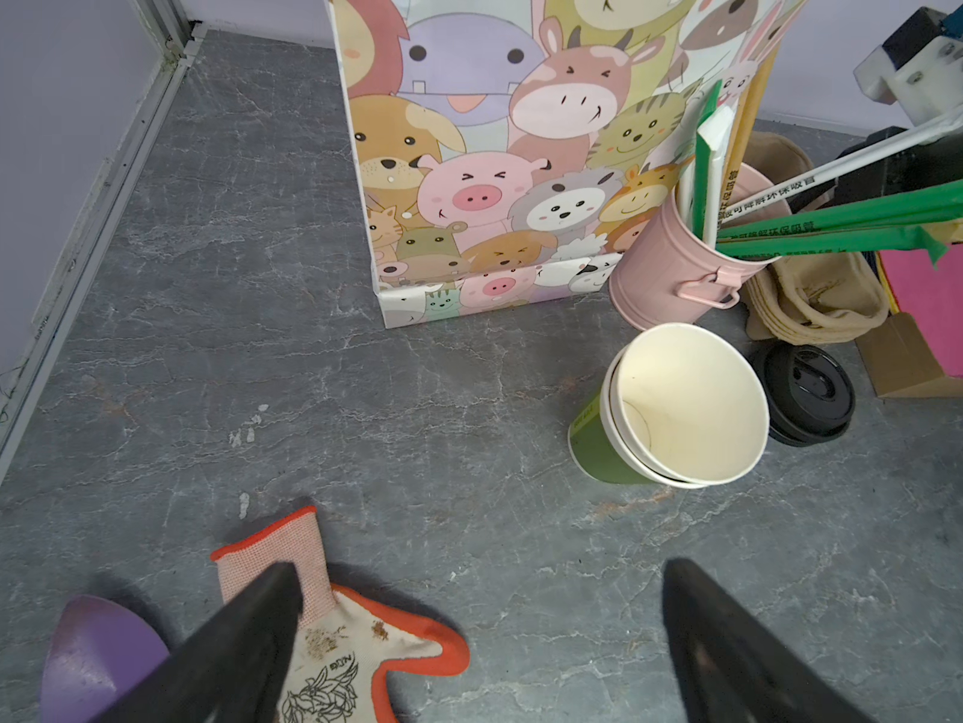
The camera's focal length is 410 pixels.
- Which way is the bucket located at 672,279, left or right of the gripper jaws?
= right
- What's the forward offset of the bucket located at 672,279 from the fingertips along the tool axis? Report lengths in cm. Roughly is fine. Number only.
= 25
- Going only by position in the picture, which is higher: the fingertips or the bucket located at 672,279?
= the bucket located at 672,279
